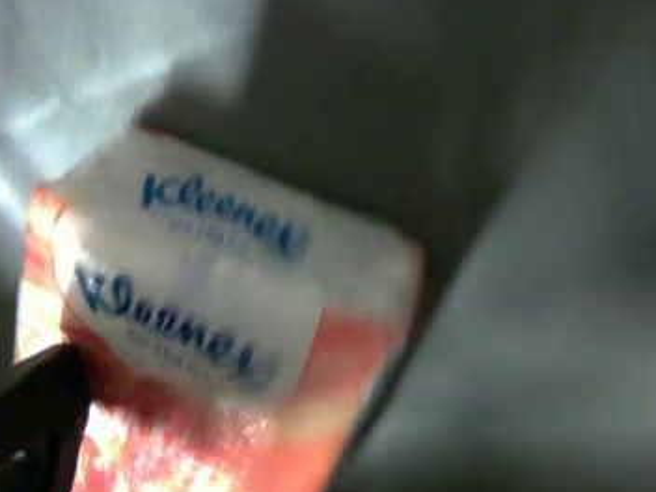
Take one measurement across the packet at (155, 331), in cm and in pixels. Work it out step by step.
True size ≈ 5.3 cm
Edge pixels: (23, 277), (357, 415)
Size in pixels = √((357 − 23)² + (415 − 277)²) = 361 px
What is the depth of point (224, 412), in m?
0.086
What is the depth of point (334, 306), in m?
0.082
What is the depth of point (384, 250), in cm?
9.1
